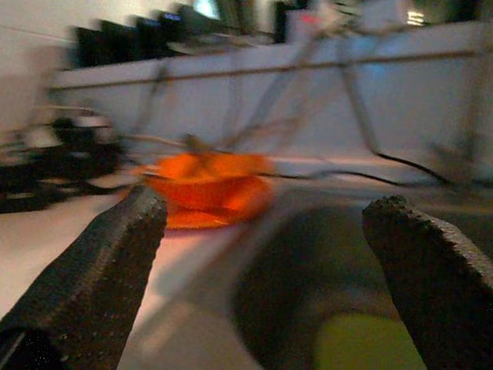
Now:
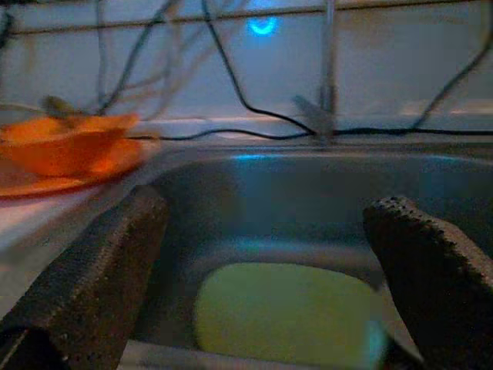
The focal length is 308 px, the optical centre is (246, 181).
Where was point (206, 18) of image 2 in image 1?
[338, 64]
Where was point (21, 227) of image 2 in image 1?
[185, 262]
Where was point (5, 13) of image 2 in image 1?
[158, 64]
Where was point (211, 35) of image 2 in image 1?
[340, 80]
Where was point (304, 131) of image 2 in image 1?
[435, 179]
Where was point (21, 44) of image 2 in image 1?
[167, 88]
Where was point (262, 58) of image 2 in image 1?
[393, 102]
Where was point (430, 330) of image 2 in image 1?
on the gripper
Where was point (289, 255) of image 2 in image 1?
hidden
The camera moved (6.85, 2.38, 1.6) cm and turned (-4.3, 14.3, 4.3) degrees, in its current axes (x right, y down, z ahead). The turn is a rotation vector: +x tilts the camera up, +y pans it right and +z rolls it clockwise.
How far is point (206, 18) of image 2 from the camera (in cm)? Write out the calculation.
Match in image 1: (338, 64)
Lens distortion: small
Corrected for the turn = (338, 64) rotated by (4.3, -14.3, -4.3) degrees = (250, 38)
Parallax in x = 250 − 206 = 44 px
Pixels from centre = 250 − 246 = 4 px
Depth = (focal length × move right − pixels from centre × move ahead) / parallax = (308 × 6.85 − 4 × 1.6) / 44 = (2109.8 − 6.4) / 44 = 2103.4 / 44 = 47.8 cm
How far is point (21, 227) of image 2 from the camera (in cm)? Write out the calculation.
Match in image 1: (185, 262)
Lens distortion: small
Corrected for the turn = (185, 262) rotated by (4.3, -14.3, -4.3) degrees = (107, 251)
Parallax in x = 107 − 21 = 86 px
Pixels from centre = 107 − 246 = -139 px
Depth = (focal length × move right − pixels from centre × move ahead) / parallax = (308 × 6.85 − (-139) × 1.6) / 86 = (2109.8 − (-222.4)) / 86 = 2332.2 / 86 = 27.1 cm
